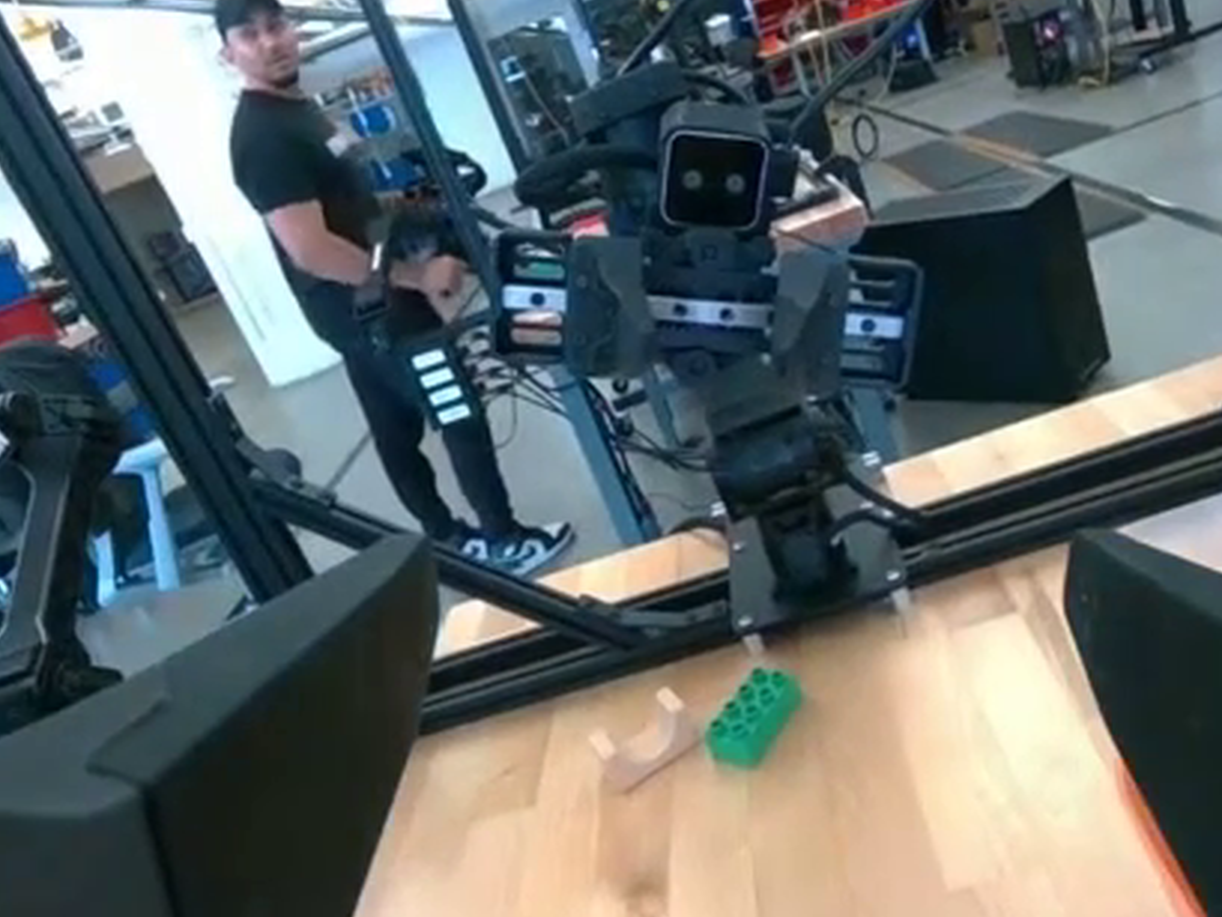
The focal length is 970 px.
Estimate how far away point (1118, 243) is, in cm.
342.4
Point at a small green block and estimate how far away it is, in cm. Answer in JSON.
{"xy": [751, 721], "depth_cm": 58.1}
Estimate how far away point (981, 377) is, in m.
2.535
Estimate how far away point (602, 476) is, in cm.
204.0
